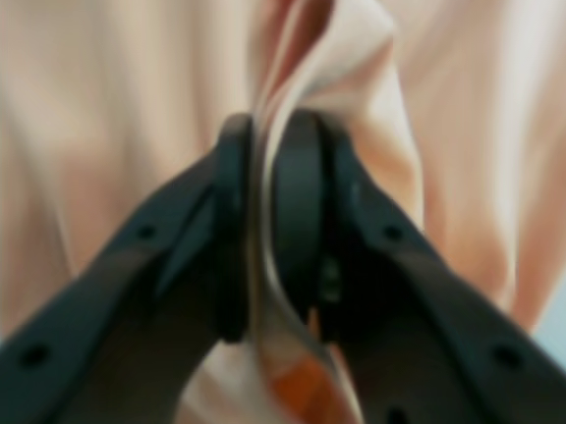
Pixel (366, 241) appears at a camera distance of 0.086 m.
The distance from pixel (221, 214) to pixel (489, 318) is 0.045 m.
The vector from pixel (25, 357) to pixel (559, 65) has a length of 0.201 m.
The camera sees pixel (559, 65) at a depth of 0.196 m.
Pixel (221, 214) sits 0.092 m from the camera.
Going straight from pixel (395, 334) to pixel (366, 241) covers 0.015 m.
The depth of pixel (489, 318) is 0.071 m.
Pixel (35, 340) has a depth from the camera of 0.065 m.
